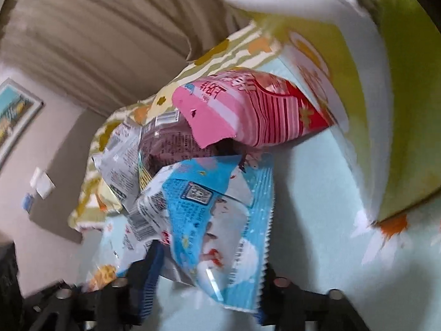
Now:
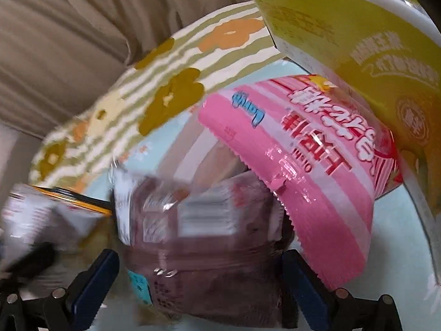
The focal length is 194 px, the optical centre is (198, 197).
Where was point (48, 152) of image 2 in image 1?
[109, 127]
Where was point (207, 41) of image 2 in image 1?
[255, 45]
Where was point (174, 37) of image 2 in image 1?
[229, 38]
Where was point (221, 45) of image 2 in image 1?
[265, 49]
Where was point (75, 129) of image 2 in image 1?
[137, 111]
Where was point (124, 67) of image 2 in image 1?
[185, 62]
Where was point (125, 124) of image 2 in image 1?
hidden
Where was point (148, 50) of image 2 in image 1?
[207, 49]
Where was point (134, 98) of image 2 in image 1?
hidden
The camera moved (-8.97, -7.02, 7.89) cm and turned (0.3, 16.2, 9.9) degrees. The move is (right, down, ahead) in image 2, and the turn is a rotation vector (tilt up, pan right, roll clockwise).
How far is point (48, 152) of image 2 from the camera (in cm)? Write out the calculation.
Match in image 1: (109, 127)
Lens distortion: too large to triangulate
Depth by eye ≈ 96.7 cm
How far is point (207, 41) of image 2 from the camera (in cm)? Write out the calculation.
Match in image 1: (255, 45)
Lens distortion: too large to triangulate
Depth by eye ≈ 61.9 cm
